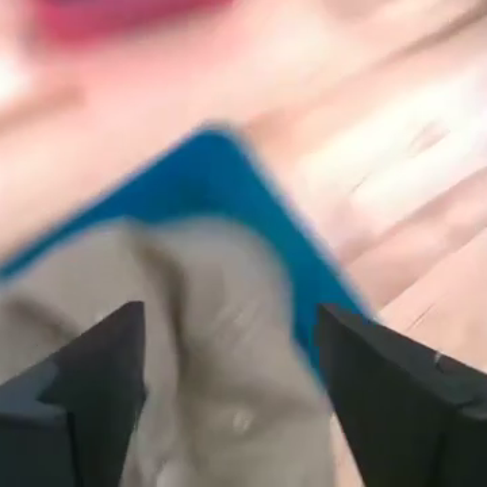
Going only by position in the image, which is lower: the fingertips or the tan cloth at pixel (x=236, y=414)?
the tan cloth at pixel (x=236, y=414)
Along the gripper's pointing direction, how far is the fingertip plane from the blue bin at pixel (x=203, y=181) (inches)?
7.9 inches
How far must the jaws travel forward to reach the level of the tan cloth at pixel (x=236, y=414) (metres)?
0.062 metres
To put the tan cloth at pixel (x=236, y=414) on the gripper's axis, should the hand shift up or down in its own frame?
down
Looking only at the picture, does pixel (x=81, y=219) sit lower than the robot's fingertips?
no
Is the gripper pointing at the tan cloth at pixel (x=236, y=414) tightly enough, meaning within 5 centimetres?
no
